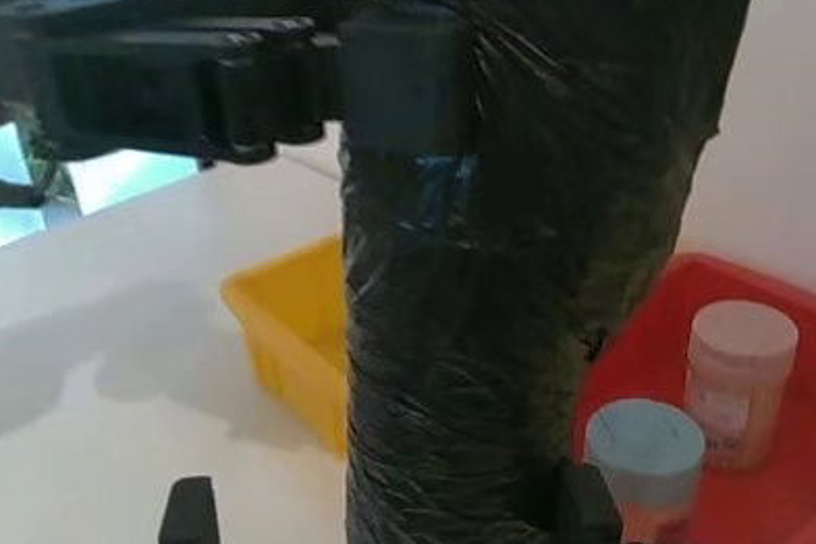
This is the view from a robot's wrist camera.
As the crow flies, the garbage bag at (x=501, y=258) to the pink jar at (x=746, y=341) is 324 mm.
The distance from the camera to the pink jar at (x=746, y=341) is 402 mm.
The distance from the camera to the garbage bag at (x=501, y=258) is 127 mm.
